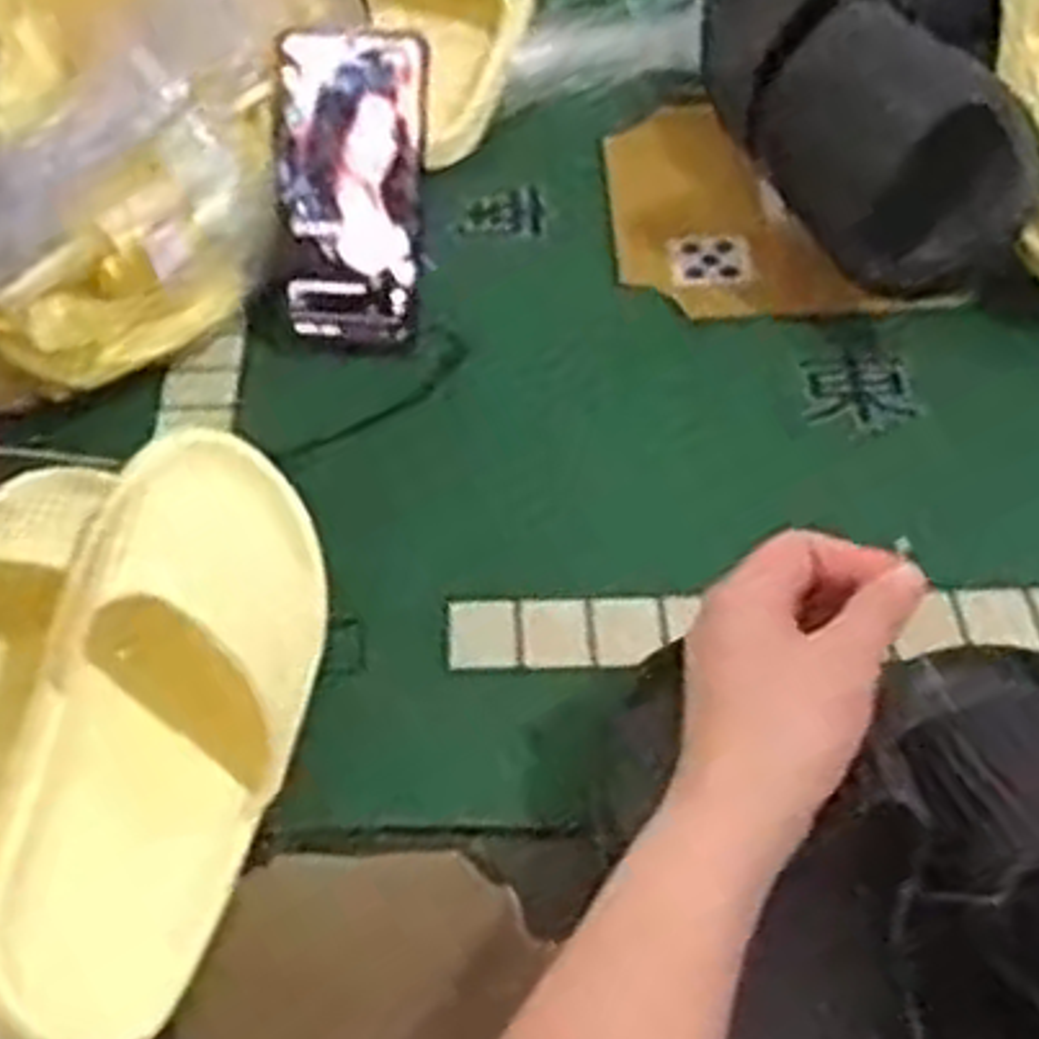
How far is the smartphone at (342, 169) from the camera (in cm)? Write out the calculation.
Edges: (361, 28), (352, 349)
Actual size across the line of sight ≈ 16.2 cm
Apparent size = √((361 − 352)² + (349 − 28)²) = 321 px
Focal length ≈ 1550 px
Depth = focal length × actual size ÷ apparent size = 1550 × 16.2 ÷ 321 = 78.2 cm
